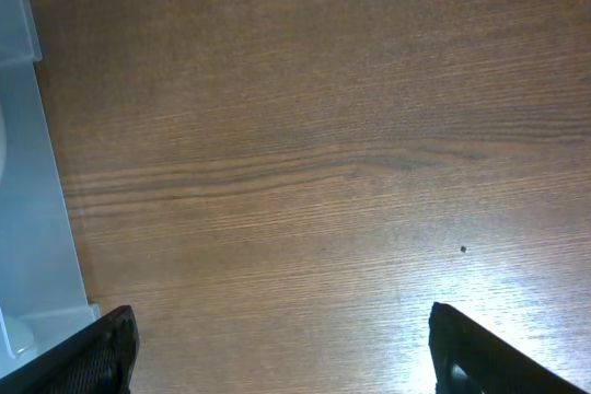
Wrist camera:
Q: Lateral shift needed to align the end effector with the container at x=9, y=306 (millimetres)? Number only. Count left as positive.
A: 230
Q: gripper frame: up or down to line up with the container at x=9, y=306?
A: down
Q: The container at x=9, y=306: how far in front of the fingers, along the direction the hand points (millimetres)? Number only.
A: 163
